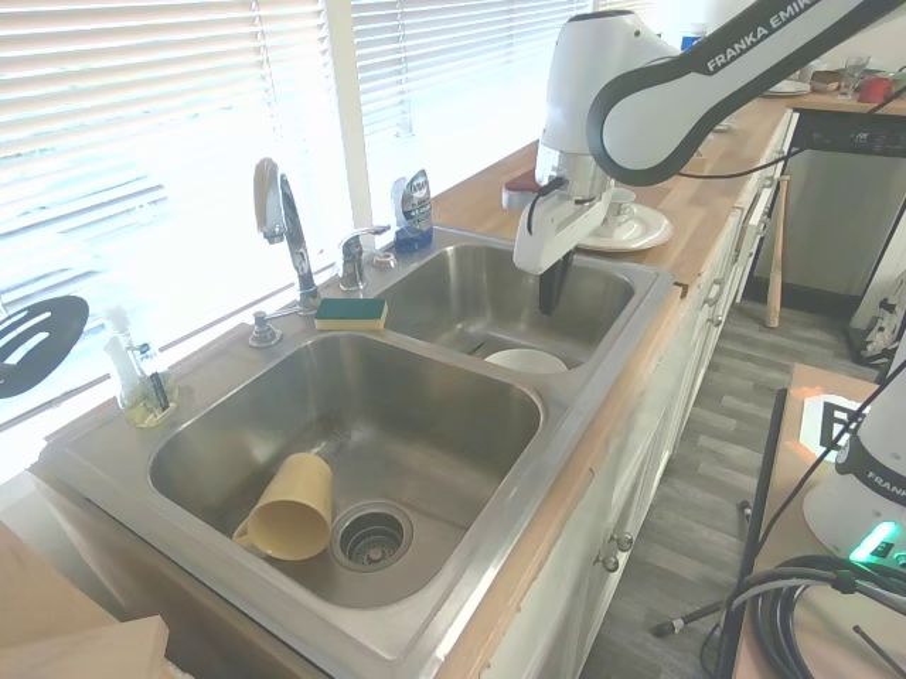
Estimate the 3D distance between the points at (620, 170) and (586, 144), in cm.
10.2
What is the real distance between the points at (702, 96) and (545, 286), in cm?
31.0
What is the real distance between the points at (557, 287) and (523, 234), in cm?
13.0
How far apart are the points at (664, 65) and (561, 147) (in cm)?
15.5
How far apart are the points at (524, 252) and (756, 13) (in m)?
0.291
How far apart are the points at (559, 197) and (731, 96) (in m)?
0.208
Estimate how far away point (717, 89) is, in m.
0.446
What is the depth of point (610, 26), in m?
0.532
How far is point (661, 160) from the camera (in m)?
0.482
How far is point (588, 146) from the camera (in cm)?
59.2
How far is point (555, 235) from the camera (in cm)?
62.9
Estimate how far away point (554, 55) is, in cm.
57.4
